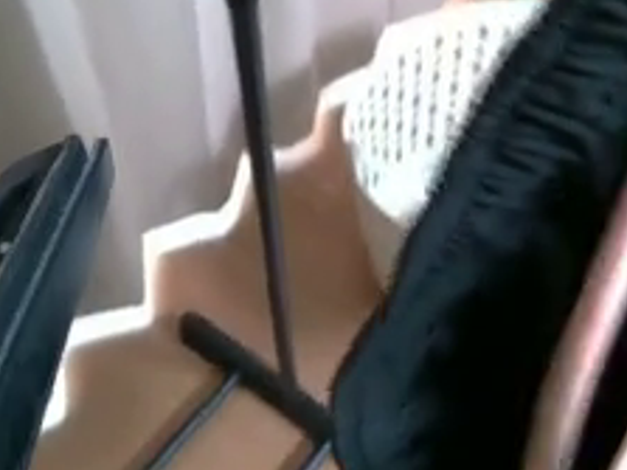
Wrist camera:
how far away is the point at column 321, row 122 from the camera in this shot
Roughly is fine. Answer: The point at column 321, row 122 sits about 145 centimeters away.
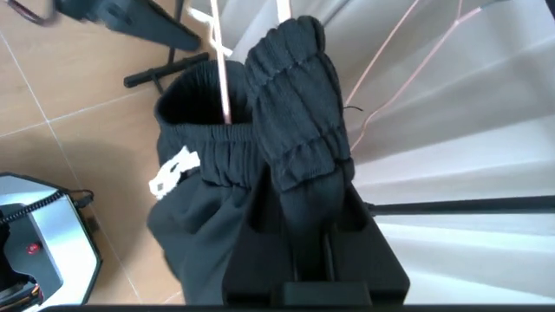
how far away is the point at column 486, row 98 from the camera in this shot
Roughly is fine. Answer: The point at column 486, row 98 sits about 48 centimeters away.
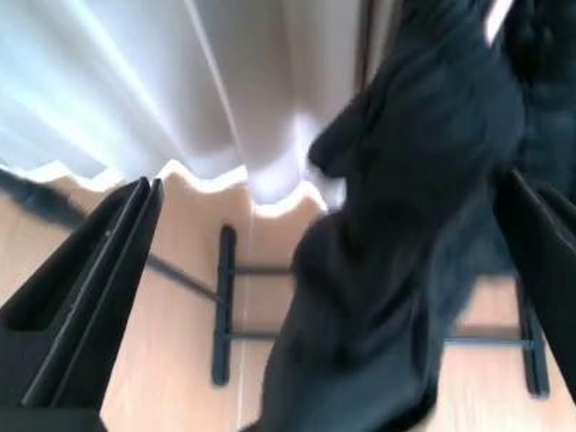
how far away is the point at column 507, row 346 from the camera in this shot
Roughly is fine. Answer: The point at column 507, row 346 sits about 107 centimeters away.
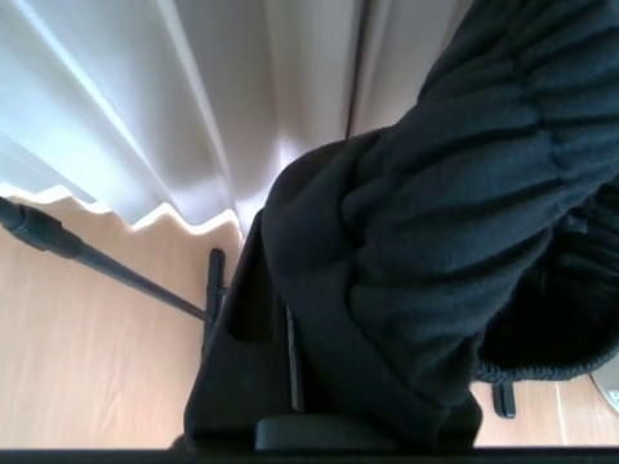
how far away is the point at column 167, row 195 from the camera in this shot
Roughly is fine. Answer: The point at column 167, row 195 sits about 103 centimeters away.
